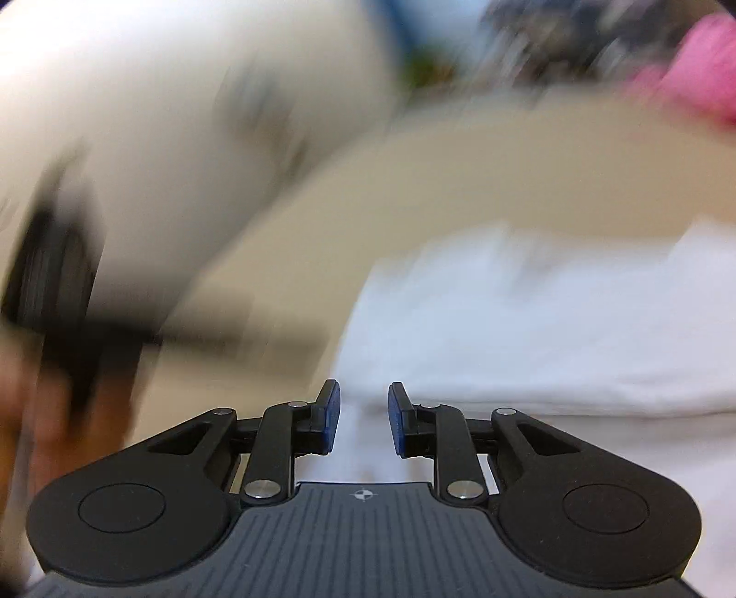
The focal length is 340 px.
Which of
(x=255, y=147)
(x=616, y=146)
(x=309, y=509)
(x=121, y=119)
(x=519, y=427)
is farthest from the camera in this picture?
(x=255, y=147)

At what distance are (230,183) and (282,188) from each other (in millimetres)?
393

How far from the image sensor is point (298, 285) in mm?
466

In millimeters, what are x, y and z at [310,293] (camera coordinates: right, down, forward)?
(-71, -19, 437)

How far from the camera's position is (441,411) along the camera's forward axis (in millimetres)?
97

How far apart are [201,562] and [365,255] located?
0.432 metres

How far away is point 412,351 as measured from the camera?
10.07 inches

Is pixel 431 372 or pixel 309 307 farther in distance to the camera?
pixel 309 307

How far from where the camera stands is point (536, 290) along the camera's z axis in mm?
242

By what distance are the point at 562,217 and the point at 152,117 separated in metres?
1.792

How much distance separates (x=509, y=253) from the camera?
28.4 cm

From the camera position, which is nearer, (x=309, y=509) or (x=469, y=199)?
(x=309, y=509)

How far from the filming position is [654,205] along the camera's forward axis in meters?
0.296

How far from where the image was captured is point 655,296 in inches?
7.37

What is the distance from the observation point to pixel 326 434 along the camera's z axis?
0.311ft

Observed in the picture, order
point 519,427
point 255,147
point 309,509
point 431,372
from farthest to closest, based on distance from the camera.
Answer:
point 255,147
point 431,372
point 519,427
point 309,509

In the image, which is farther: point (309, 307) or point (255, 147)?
point (255, 147)

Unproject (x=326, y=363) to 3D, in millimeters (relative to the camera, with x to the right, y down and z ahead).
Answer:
(-37, 52, 318)

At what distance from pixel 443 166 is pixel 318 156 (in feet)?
5.261

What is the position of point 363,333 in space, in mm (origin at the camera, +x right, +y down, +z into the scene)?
(-3, 21, 286)

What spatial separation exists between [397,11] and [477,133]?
6.148 feet

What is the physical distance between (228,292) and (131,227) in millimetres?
1129

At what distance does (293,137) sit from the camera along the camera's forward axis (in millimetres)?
1872
